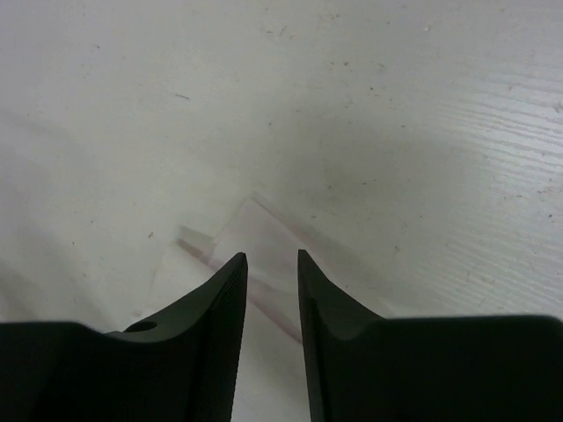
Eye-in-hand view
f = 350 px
Which has more distance from the camera: the surface at (x=218, y=359) or the surface at (x=181, y=79)? the surface at (x=181, y=79)
From where this photo was taken, how far away is the surface at (x=266, y=218)? (in mm) 180 mm
I'd like the distance from the camera to the surface at (x=3, y=240). (in mm) 294 mm
When you look at this picture and think about how far things are from the camera, which would you say is nearer, the surface at (x=446, y=99) or the surface at (x=162, y=245)? the surface at (x=446, y=99)
Tell me the distance from the viewpoint to the surface at (x=271, y=236). (in mm) 180 mm
